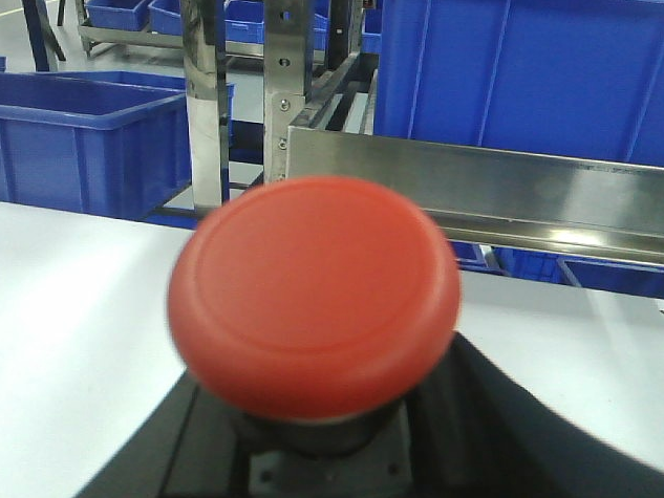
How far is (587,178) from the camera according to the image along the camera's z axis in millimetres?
488

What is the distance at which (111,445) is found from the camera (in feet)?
1.29

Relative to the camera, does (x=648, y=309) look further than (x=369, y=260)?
Yes

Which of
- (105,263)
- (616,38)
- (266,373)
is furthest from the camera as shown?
(105,263)

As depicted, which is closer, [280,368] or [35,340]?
[280,368]

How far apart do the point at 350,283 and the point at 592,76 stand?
47.2 cm

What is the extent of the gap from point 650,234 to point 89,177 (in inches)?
25.51

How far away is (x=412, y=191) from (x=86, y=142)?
0.42 metres

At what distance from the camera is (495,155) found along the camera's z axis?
48.6cm

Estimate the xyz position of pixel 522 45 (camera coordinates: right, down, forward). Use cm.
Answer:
(16.6, -17.8, 45.1)

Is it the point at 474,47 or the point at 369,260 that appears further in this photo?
the point at 474,47

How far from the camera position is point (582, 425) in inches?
17.65

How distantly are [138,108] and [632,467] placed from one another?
29.24 inches

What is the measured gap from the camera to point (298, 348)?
0.224ft

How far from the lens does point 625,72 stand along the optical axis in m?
0.45

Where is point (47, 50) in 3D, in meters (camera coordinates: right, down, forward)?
(-0.719, -0.503, 1.305)

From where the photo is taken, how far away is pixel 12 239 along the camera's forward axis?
607 mm

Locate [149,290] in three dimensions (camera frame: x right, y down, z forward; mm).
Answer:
(-193, 44, 550)

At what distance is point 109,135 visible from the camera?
65.5 cm

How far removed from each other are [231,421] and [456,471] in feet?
0.12

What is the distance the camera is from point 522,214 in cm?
51.0

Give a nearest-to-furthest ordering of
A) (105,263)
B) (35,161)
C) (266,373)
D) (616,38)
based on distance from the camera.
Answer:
(266,373), (616,38), (105,263), (35,161)

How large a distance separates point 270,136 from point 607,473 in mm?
603
